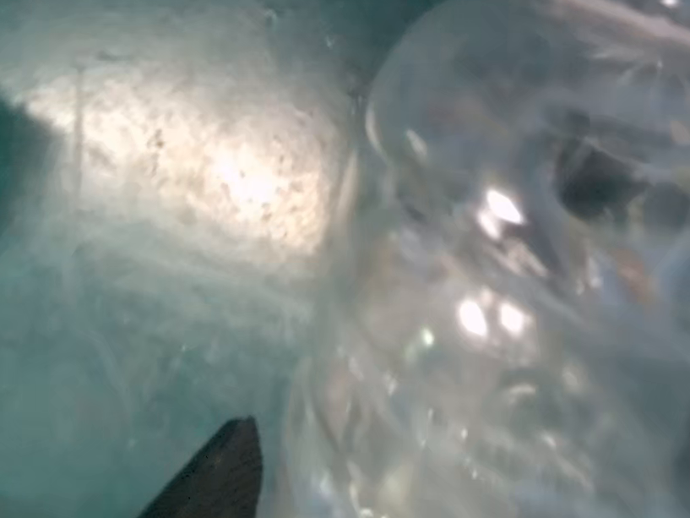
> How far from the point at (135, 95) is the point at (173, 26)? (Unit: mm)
15
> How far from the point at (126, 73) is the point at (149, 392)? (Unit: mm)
69
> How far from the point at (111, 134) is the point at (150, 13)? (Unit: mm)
25
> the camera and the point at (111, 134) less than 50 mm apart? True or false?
False.
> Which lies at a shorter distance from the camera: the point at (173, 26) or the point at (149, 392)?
point at (173, 26)
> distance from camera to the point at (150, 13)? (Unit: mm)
107
